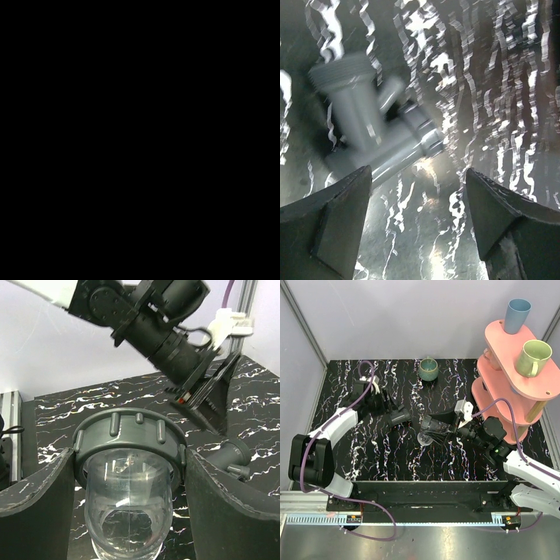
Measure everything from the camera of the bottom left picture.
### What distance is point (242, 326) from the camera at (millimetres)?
approximately 353 mm

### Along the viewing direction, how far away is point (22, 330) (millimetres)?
approximately 636 mm

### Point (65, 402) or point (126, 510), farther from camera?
point (65, 402)

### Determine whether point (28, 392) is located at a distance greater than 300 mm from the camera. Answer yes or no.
yes

